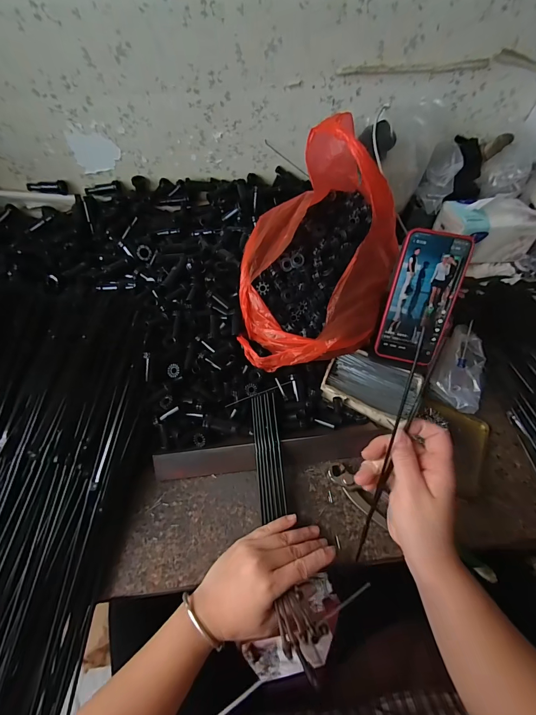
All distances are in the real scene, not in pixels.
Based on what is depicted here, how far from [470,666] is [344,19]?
0.777m

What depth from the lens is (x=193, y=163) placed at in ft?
1.984

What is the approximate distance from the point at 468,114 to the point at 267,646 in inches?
54.37

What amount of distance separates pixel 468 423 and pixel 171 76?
2.241 ft

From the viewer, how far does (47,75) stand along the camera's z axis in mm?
472

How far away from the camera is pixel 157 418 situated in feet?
1.335

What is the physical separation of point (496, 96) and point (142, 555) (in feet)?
3.023

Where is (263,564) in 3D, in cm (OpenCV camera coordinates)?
(-0.4, 20.2, 31.1)

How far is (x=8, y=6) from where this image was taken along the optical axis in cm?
41.3

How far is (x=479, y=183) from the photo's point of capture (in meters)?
0.603

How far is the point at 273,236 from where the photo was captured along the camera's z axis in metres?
0.454

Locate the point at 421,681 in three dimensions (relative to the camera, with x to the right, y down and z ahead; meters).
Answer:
(0.198, 0.417, 0.410)

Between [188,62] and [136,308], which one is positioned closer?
[136,308]

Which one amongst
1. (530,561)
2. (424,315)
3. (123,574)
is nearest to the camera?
(123,574)

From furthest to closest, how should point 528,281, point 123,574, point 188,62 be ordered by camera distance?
point 528,281, point 188,62, point 123,574

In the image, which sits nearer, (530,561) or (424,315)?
(424,315)

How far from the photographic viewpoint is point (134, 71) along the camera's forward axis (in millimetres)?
482

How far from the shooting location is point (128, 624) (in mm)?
494

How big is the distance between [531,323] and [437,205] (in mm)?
259

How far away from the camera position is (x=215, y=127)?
0.560 meters

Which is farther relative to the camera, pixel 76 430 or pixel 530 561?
pixel 530 561

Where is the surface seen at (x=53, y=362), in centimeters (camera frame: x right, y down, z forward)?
(-26.1, 0.6, 38.7)

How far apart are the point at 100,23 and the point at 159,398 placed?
0.519 meters
